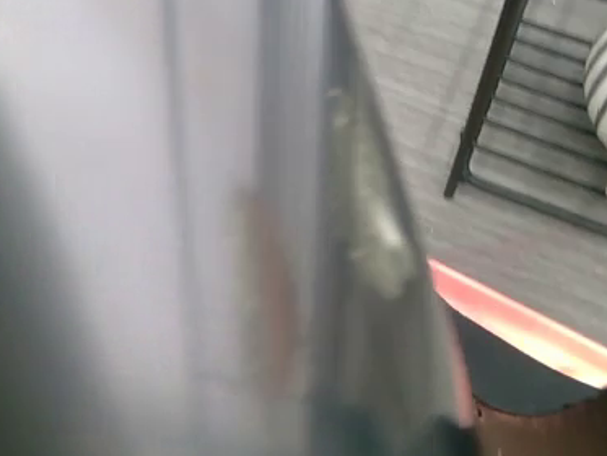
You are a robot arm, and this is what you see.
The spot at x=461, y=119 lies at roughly 32.0 cm from the camera.
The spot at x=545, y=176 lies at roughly 30.3 cm from the camera.
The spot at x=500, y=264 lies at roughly 28.8 cm from the camera.
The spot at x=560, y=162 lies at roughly 30.5 cm from the camera.
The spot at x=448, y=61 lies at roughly 33.5 cm from the camera.
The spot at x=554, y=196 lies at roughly 29.9 cm from the camera.
